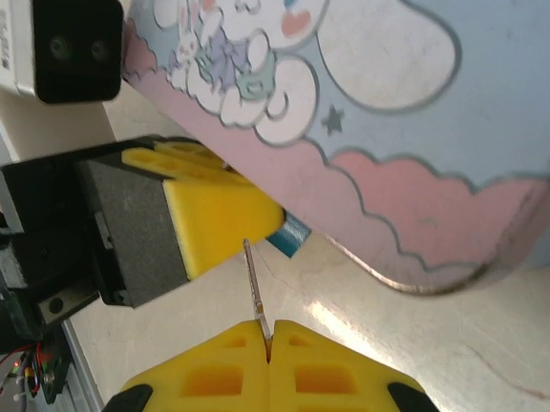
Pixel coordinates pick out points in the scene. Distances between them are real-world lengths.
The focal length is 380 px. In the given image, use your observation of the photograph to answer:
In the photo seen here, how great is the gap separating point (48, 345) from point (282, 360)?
43.9 cm

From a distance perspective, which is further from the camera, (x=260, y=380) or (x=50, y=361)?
(x=50, y=361)

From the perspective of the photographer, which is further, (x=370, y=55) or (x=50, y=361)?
(x=50, y=361)

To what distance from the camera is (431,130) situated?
62 millimetres

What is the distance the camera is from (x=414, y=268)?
0.213 feet

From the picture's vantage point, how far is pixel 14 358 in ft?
1.515

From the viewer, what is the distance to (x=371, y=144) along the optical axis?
7.1 centimetres

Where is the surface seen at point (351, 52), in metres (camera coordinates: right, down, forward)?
(0.015, -0.031, 0.075)

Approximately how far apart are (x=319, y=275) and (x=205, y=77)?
100 millimetres

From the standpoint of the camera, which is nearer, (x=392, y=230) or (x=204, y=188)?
(x=392, y=230)

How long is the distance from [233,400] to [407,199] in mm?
44

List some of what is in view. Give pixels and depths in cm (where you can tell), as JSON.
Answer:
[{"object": "key", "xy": [256, 292]}, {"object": "tin", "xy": [419, 163], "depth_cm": 6.4}, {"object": "padlock", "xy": [292, 236]}]

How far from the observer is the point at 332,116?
0.078 meters

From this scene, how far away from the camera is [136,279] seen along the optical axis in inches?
5.36

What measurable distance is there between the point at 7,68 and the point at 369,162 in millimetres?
132

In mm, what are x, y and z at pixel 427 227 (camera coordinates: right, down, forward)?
(25, 4, 64)

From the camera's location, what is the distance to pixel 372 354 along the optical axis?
0.498 ft

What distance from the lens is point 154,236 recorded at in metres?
0.126
